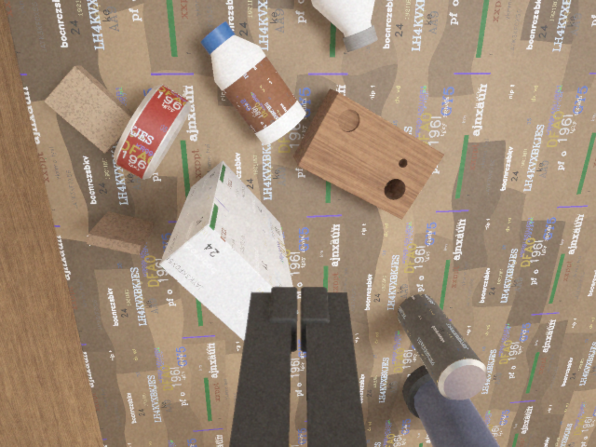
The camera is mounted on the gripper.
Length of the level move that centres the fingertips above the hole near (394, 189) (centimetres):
14.4
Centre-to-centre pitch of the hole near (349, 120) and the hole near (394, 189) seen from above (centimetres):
8.8
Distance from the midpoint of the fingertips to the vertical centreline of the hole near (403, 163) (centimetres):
14.2
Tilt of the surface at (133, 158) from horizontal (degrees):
28
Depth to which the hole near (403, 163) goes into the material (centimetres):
1.3
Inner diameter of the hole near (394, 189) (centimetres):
2.3
